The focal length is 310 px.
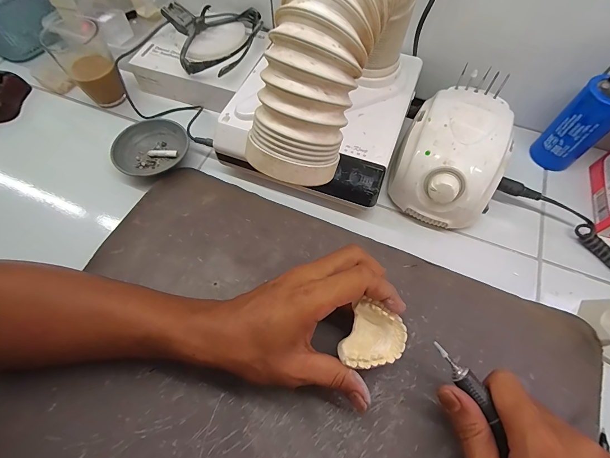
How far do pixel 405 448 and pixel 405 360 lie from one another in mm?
66

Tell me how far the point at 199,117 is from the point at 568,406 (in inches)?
19.32

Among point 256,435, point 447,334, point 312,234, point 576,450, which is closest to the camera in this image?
point 576,450

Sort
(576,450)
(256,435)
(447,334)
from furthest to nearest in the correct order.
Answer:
(447,334)
(256,435)
(576,450)

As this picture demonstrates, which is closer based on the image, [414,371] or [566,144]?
[414,371]

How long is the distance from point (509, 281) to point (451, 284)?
6.3 centimetres

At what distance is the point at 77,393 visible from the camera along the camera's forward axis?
0.281 meters

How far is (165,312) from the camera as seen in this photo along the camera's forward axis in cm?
25.5

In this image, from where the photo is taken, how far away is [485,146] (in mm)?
305

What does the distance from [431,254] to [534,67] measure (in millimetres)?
257

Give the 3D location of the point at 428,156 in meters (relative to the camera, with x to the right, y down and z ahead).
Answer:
(0.125, -0.074, 0.312)

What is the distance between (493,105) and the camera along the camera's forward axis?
1.074ft

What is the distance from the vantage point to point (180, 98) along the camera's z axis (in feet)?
1.503

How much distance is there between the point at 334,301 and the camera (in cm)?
23.3

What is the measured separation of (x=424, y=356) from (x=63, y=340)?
30.1 centimetres

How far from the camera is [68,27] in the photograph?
1.472 feet

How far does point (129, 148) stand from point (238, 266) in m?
0.219

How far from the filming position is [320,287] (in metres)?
0.234

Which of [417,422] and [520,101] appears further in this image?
[520,101]

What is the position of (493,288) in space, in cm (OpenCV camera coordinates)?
(19.0, 6.0, 31.7)

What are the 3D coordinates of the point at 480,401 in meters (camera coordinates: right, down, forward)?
(0.129, 0.126, 0.234)

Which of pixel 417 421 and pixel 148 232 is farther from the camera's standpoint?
pixel 148 232

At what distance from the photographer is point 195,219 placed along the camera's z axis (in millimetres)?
360
